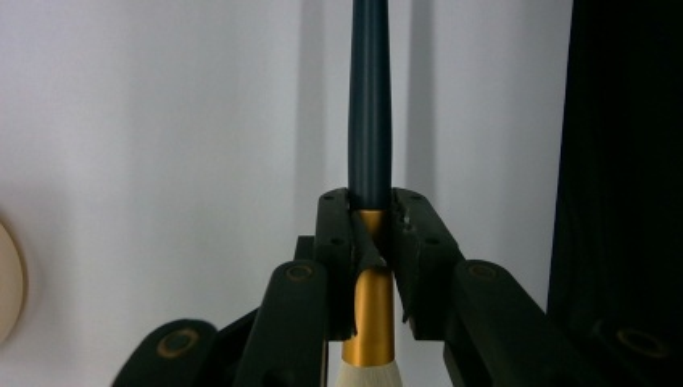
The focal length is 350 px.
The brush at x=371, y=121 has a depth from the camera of 0.088 metres.
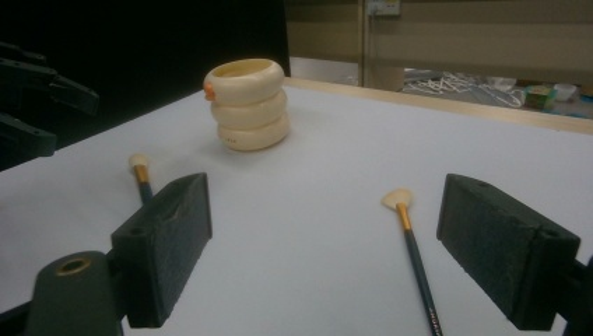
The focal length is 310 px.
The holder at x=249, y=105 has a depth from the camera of 0.370 metres.
